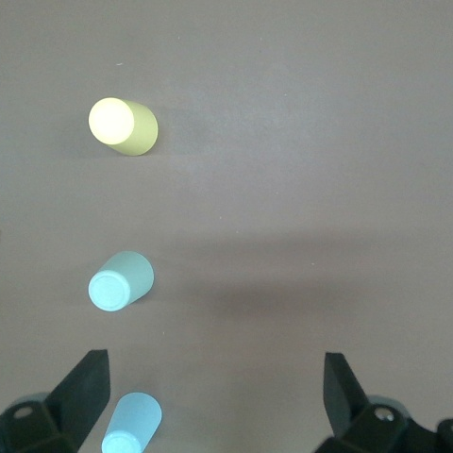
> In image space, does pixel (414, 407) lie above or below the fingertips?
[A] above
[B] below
[B] below
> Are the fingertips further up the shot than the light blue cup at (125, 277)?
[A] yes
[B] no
[B] no
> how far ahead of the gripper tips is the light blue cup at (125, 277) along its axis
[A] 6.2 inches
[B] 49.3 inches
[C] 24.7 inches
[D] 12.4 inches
[D] 12.4 inches
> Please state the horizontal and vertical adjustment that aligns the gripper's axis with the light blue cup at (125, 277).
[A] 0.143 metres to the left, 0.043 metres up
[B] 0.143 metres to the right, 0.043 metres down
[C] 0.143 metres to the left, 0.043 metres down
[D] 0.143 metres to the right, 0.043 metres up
[C] 0.143 metres to the left, 0.043 metres down
